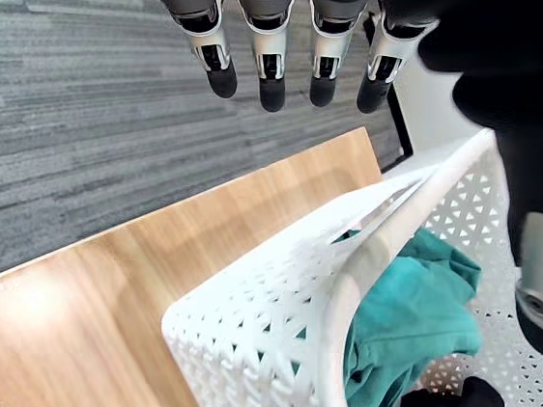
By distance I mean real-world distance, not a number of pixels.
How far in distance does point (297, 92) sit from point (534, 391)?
3.257 feet

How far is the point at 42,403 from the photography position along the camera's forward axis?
0.122 m

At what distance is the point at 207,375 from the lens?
5.40 inches

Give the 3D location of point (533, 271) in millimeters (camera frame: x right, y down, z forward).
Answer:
(81, 21, 87)

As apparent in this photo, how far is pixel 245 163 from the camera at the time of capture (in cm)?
82.5

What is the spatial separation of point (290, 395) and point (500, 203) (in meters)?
0.224

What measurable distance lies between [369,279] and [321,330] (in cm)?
2.9

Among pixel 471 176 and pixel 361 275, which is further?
pixel 471 176

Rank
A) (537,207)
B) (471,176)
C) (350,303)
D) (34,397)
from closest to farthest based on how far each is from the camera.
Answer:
(537,207), (350,303), (34,397), (471,176)

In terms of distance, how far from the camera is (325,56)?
0.466ft

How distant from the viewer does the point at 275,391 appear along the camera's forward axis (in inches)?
3.61

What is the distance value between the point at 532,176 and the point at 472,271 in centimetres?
21.0

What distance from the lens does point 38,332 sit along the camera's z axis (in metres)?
0.129

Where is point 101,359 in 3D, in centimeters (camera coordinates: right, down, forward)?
(-8.5, 7.8, 14.3)

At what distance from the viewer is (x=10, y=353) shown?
0.120 metres

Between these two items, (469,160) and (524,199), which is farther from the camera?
(469,160)

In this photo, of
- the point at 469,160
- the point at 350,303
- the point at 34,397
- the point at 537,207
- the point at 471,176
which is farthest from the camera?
the point at 471,176

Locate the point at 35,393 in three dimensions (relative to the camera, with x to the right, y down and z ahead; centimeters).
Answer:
(-10.2, 8.2, 12.2)

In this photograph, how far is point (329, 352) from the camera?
0.273 ft

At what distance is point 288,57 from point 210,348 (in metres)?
1.111

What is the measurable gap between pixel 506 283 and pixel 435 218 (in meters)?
0.075

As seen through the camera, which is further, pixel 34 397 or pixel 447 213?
pixel 447 213

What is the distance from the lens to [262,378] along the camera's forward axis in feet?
0.314
